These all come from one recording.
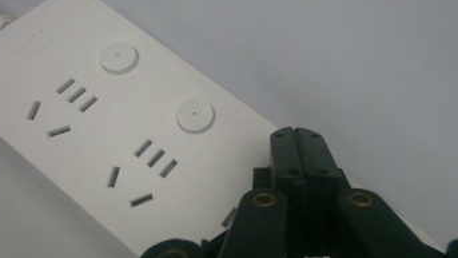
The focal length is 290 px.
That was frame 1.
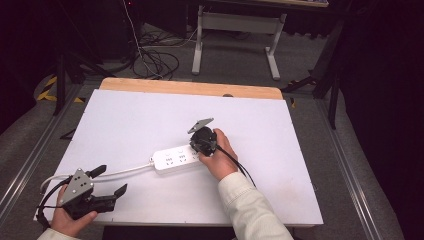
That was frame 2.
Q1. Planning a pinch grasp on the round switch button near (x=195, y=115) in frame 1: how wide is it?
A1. 1.5 centimetres

